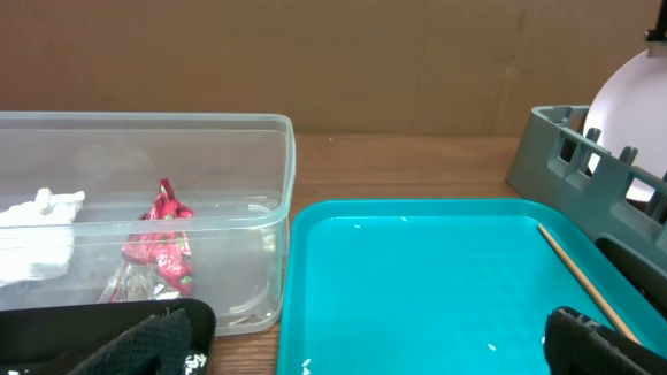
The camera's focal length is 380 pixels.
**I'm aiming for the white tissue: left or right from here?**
left

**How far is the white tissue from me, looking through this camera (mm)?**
214

